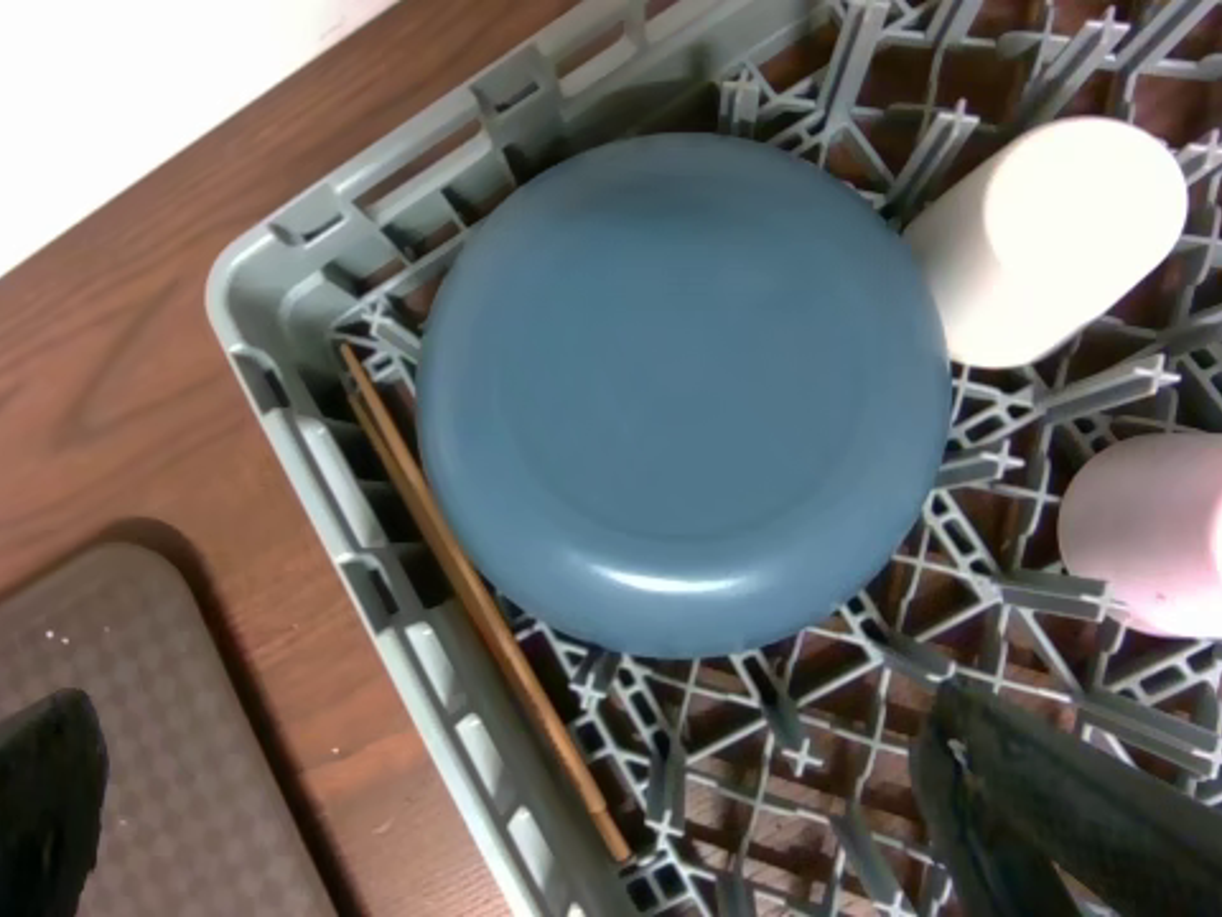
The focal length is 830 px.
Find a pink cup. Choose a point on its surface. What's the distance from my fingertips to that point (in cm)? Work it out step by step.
Where the fingertips would meet: at (494, 759), depth ≈ 9.5 cm
Pink cup: at (1192, 505), depth ≈ 25.0 cm
Ahead = object depth - fingertip depth = 25.0 - 9.5 = 15.5 cm
Right of the fingertips ≈ 21.3 cm
Down from the fingertips ≈ -1.9 cm
Total distance = sqrt(ahead^2 + right^2 + down^2) = sqrt(15.5^2 + 21.3^2 + (-1.9)^2) = 26.4 cm
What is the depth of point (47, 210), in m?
0.447
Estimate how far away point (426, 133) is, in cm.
32.0
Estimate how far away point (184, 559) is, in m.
0.433
